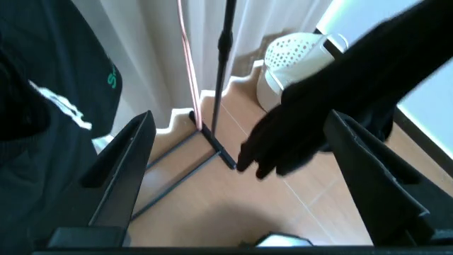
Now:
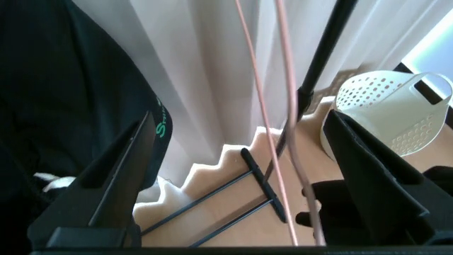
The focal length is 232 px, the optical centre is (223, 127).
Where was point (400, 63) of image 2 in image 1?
[315, 28]
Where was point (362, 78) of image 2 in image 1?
[284, 41]
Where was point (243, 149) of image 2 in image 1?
[191, 111]
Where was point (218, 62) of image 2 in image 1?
[158, 22]
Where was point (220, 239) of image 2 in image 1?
[178, 191]
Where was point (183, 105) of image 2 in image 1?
[130, 61]
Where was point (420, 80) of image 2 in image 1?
[327, 39]
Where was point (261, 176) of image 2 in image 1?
[209, 133]
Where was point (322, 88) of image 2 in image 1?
[252, 49]
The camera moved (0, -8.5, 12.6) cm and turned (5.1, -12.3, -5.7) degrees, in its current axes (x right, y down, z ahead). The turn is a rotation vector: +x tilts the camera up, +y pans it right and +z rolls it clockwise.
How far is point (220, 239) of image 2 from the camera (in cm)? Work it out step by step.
In image 1: (178, 191)
Lens distortion: small
Corrected for the turn = (178, 191) rotated by (-5.1, 12.3, 5.7) degrees = (221, 210)
Shift in y = 210 − 239 = -29 px
Pixels from centre = 210 − 127 = 83 px
Depth = (focal length × move down − pixels from centre × move ahead) ÷ shift = (232 × (-8.5) − 83 × 12.6) ÷ (-29) = (-1972 − 1045.8) ÷ (-29) = -3017.8 ÷ (-29) = 104.1 cm
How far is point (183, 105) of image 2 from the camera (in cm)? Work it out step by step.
In image 1: (130, 61)
Lens distortion: small
Corrected for the turn = (130, 61) rotated by (-5.1, 12.3, 5.7) degrees = (191, 80)
Shift in y = 80 − 105 = -25 px
Pixels from centre = 80 − 127 = -47 px
Depth = (focal length × move down − pixels from centre × move ahead) ÷ shift = (232 × (-8.5) − (-47) × 12.6) ÷ (-25) = (-1972 − (-592.2)) ÷ (-25) = -1379.8 ÷ (-25) = 55.2 cm
